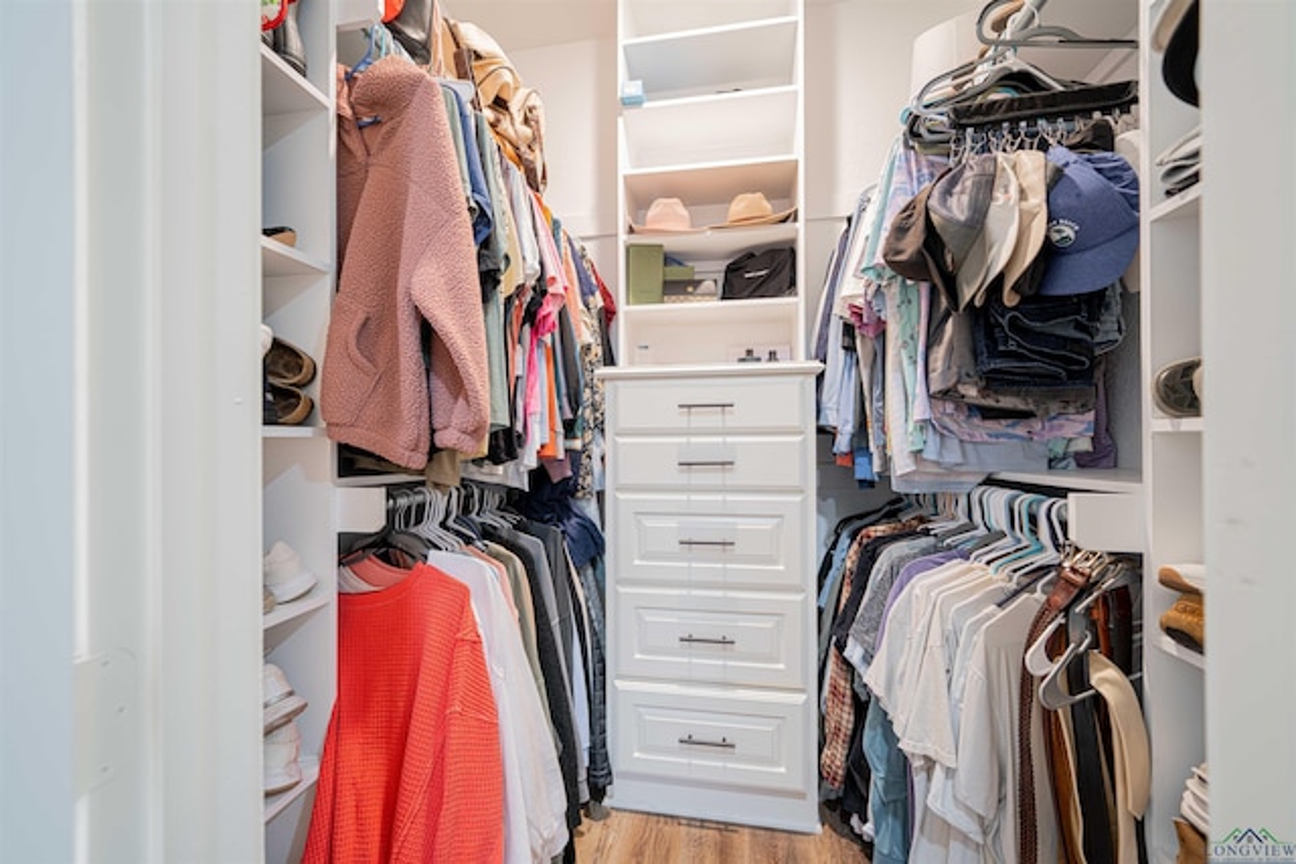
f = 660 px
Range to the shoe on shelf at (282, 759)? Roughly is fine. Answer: 39 inches
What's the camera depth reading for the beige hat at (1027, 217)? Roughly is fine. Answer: 41 inches
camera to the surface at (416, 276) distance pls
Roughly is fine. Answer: 38 inches
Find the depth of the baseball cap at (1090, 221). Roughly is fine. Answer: 40 inches
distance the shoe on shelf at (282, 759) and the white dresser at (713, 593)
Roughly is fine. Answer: 36 inches
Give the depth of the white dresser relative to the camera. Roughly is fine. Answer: 62 inches
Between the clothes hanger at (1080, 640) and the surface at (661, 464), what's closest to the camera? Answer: The clothes hanger at (1080, 640)
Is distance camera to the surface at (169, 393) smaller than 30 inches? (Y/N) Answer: Y
